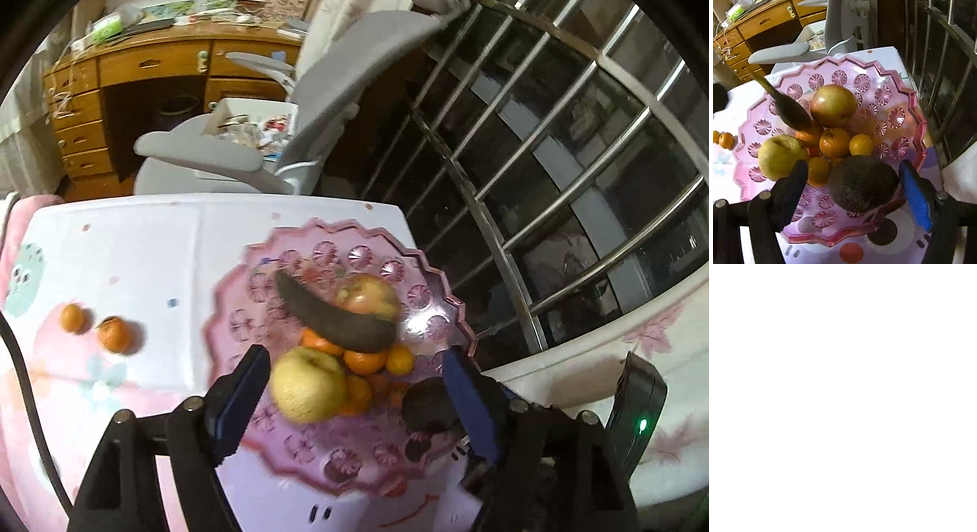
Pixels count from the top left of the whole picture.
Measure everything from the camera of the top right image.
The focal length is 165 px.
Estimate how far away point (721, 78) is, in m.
1.15
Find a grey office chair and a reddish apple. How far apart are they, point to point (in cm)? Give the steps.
Grey office chair: pixel (849, 0), depth ≈ 43.0 cm
Reddish apple: pixel (833, 105), depth ≈ 20.9 cm
Difference in the image plane ≈ 36.2 cm
Depth difference = 43.0 − 20.9 = 22.1 cm
Total distance = √(difference in the image plane² + depth difference²) = √(36.2² + 22.1²) = 42.4 cm
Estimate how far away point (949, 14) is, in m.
0.27
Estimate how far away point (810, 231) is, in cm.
13.9
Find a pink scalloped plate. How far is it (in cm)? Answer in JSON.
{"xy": [909, 105], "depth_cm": 19.1}
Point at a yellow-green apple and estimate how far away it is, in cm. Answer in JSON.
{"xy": [780, 155], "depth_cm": 18.1}
